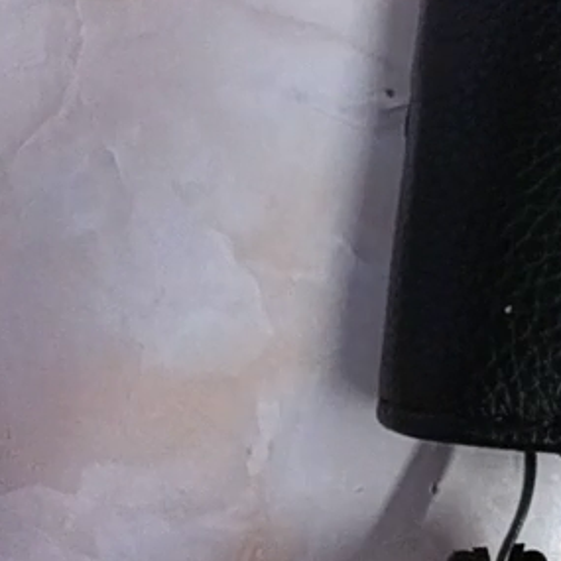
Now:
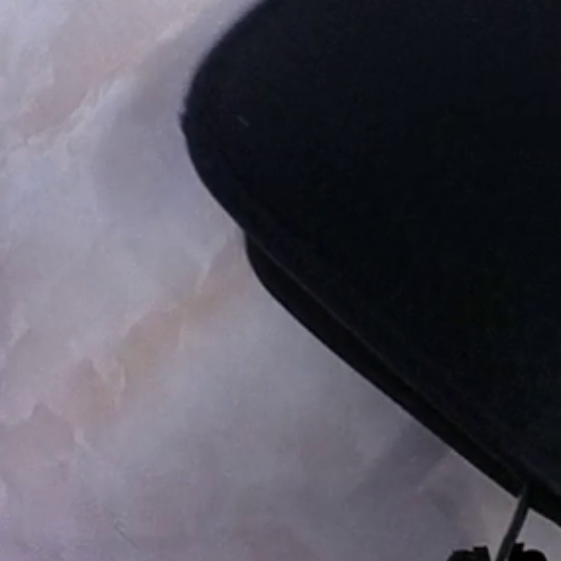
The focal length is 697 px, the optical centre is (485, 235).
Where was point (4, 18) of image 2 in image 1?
out of view
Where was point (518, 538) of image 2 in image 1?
on the gripper
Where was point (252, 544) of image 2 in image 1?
out of view
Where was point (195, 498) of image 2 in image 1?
out of view
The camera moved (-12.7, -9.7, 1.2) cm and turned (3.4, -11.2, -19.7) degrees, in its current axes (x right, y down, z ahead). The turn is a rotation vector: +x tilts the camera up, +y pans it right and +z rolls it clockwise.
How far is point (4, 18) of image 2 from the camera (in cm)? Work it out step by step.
Match in image 1: out of view, so can't triangulate
Depth by eye ≈ 12.0 cm
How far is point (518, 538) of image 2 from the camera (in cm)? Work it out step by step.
Match in image 1: it moves with the camera, so can't triangulate
Depth by eye ≈ 10.4 cm
